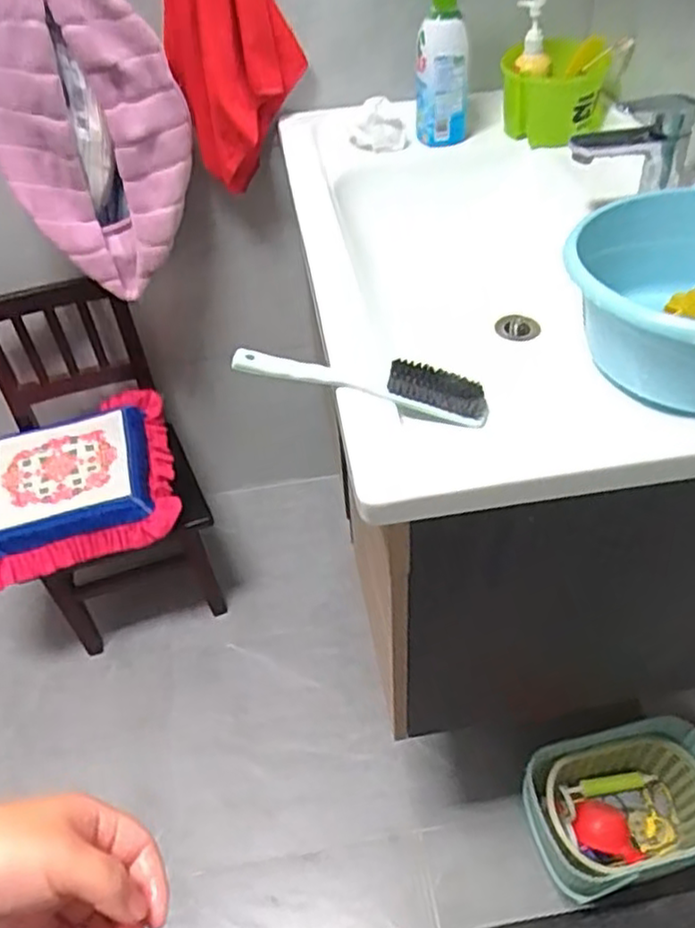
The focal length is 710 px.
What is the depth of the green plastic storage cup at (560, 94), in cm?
104.9
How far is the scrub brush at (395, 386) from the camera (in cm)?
62.6
